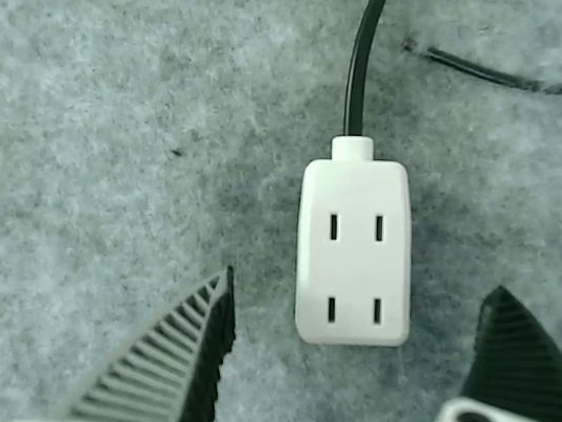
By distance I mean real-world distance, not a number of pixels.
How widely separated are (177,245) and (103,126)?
0.144 feet

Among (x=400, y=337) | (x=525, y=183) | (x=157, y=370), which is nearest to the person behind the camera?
(x=157, y=370)

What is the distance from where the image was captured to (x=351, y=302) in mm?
117

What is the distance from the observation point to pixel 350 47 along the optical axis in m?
0.145

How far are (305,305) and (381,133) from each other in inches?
2.35

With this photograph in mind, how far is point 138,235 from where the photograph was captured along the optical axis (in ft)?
0.481

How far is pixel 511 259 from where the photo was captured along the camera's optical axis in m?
0.143

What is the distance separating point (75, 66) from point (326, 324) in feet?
0.358

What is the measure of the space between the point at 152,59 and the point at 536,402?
0.133m

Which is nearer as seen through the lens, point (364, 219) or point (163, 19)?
point (364, 219)

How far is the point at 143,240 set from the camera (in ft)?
0.480

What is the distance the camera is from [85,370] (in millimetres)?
146

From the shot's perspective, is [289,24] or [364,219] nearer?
[364,219]

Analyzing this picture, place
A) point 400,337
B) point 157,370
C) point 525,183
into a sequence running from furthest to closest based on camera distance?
1. point 525,183
2. point 400,337
3. point 157,370

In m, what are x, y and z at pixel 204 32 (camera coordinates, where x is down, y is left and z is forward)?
(-0.055, 0.024, 0.146)

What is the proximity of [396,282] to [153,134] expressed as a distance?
0.085m

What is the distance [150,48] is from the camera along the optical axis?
0.147 m

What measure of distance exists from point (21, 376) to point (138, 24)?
114mm

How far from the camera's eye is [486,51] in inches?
5.66

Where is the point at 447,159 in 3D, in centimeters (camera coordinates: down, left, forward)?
(-1.6, -5.1, 14.4)

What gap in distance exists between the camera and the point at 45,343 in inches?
5.78

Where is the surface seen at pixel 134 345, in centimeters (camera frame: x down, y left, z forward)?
(2.6, 2.8, 9.3)

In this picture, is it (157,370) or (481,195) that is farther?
(481,195)
